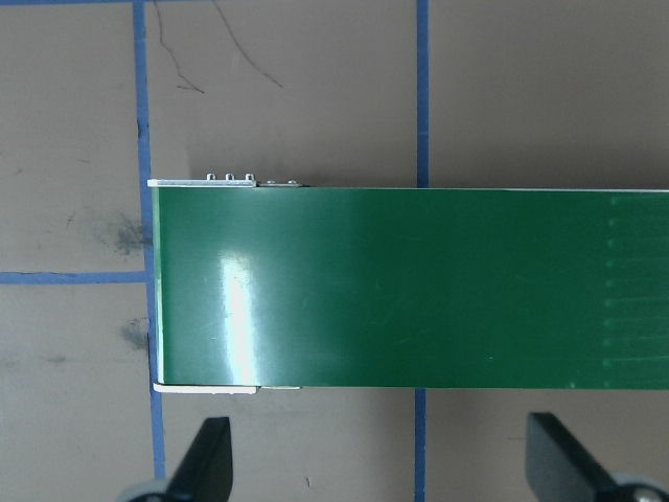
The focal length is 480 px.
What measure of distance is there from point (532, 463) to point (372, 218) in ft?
0.766

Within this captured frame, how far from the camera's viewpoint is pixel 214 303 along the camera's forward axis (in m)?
0.362

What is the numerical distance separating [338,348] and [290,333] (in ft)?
0.124

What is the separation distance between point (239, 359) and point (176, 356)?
0.048 m

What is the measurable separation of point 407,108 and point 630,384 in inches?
11.01

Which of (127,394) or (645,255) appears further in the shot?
(127,394)

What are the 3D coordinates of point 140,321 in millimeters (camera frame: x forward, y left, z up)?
(436, 180, -66)

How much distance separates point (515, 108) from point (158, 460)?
0.451m

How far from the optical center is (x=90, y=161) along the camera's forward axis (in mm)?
424

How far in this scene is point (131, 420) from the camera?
0.445 metres

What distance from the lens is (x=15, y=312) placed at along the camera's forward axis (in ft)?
1.434

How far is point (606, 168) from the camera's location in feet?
1.370

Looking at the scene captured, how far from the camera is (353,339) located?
36.2 centimetres

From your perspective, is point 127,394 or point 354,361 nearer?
point 354,361

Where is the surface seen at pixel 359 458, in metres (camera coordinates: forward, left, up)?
(0.444, -0.017, -0.193)

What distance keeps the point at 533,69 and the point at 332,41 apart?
173mm

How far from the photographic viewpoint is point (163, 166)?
0.423m

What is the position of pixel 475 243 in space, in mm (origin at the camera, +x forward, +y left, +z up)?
(357, -99, 4)

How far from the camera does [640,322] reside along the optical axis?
1.181 feet

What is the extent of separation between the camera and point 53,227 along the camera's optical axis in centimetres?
42.9

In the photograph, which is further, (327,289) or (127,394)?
(127,394)
